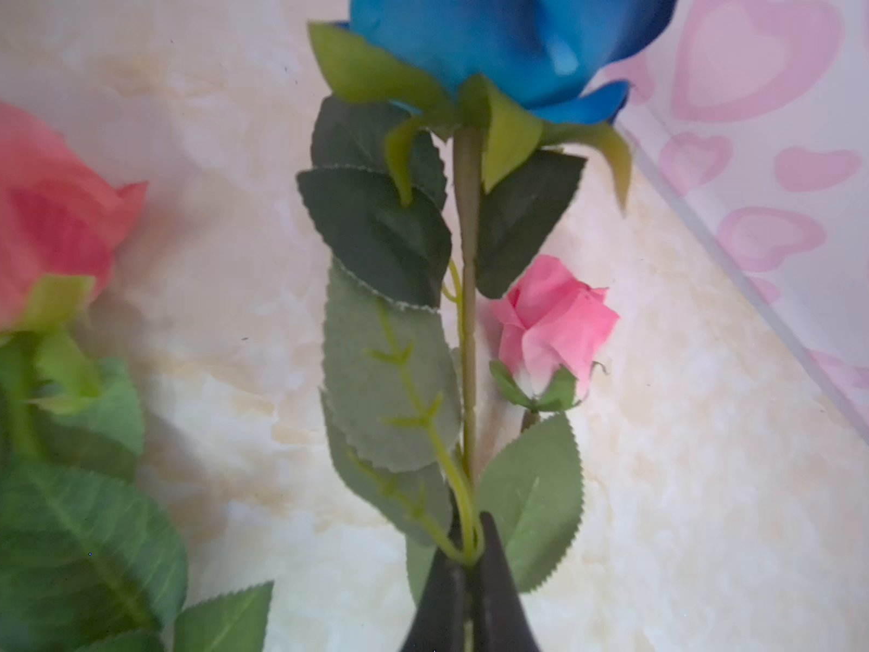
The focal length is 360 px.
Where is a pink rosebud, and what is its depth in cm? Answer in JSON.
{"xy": [554, 315], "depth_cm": 14.8}
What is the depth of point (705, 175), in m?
0.254
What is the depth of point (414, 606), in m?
0.153
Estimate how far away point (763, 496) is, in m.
0.251
